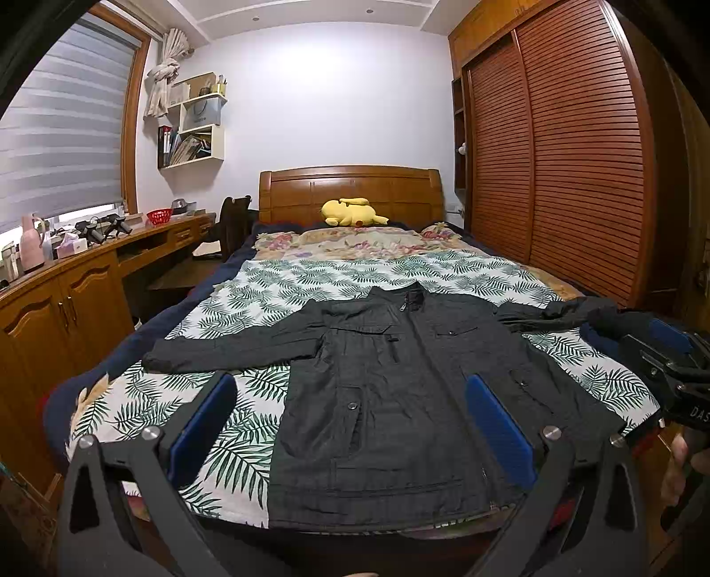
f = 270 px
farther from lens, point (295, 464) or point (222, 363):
point (222, 363)
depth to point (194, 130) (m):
1.60
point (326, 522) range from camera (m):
0.20
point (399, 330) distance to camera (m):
0.64
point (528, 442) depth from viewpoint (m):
0.06
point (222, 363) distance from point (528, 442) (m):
0.55
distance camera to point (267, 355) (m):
0.53
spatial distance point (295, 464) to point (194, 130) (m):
2.33
